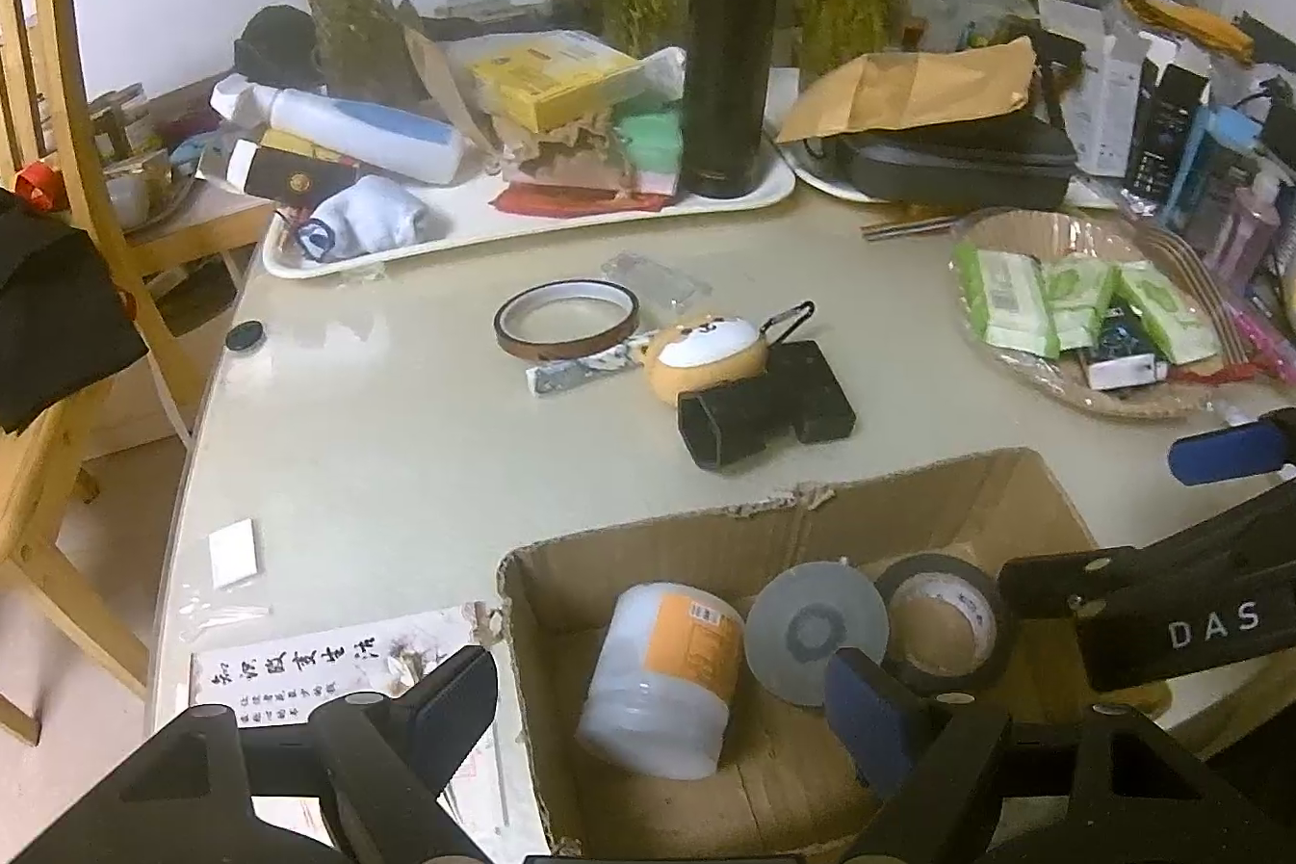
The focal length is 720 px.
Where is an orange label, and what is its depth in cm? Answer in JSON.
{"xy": [692, 641], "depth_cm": 25.5}
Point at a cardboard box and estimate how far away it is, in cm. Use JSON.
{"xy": [783, 789], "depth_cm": 27.2}
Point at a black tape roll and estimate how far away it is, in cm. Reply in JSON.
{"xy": [938, 576], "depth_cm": 31.3}
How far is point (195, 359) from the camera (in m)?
0.80
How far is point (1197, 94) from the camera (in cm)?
46.3
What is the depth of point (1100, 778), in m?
0.07
